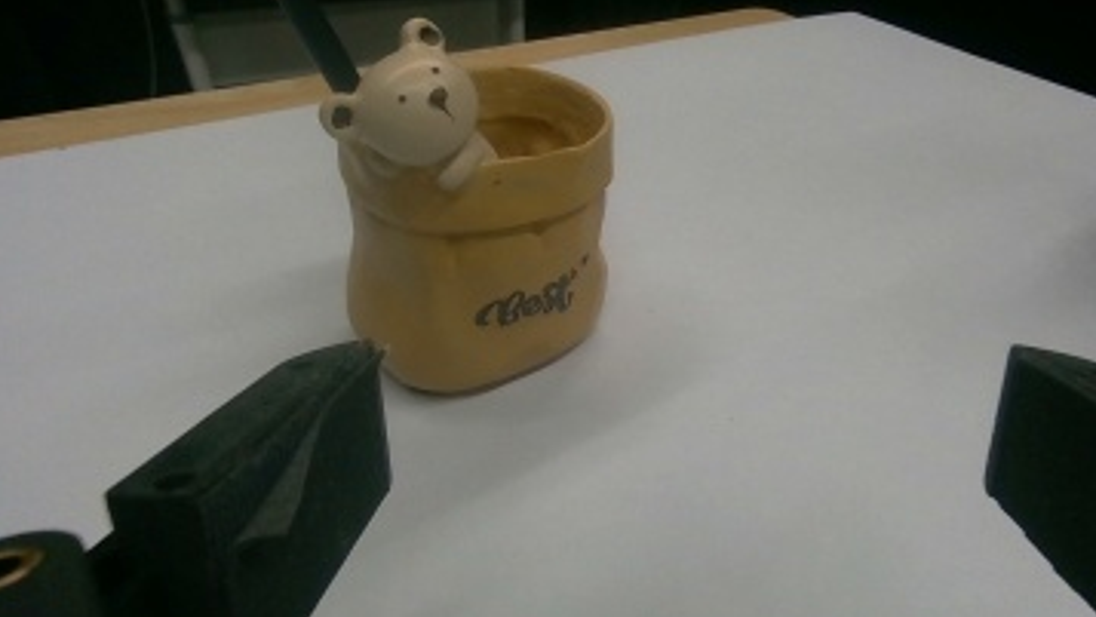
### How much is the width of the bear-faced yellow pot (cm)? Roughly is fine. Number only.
7

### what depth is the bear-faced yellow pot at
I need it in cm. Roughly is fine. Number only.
17

